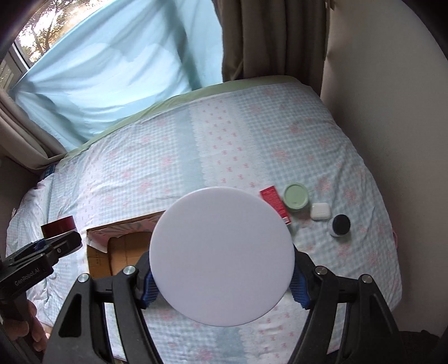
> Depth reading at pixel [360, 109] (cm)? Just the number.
47.8
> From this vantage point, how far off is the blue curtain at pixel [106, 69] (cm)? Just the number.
56.2
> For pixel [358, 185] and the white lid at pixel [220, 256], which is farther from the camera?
pixel [358, 185]
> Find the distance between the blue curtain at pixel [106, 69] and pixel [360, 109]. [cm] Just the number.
121.9
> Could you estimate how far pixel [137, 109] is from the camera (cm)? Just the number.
90.8
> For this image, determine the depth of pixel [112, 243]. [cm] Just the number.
46.3
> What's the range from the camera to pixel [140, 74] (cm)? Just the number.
68.2
